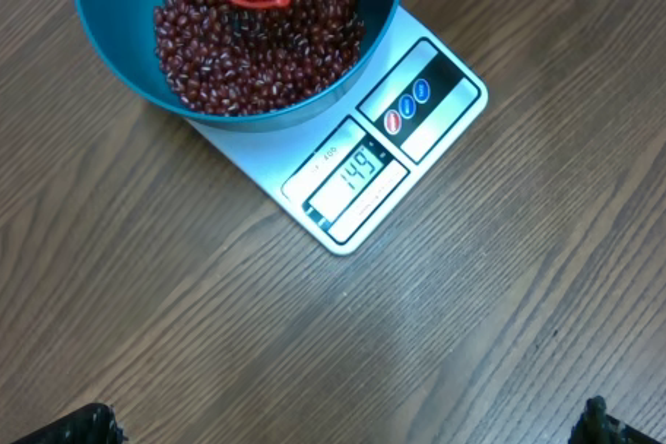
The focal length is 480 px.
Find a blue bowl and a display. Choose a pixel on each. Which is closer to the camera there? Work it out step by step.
Blue bowl: pixel (130, 53), depth ≈ 26.0 cm
Display: pixel (364, 165), depth ≈ 31.2 cm
Depths: 26.0 < 31.2
Answer: blue bowl
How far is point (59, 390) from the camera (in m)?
0.320
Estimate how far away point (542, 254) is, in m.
0.323
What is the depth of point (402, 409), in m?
0.316
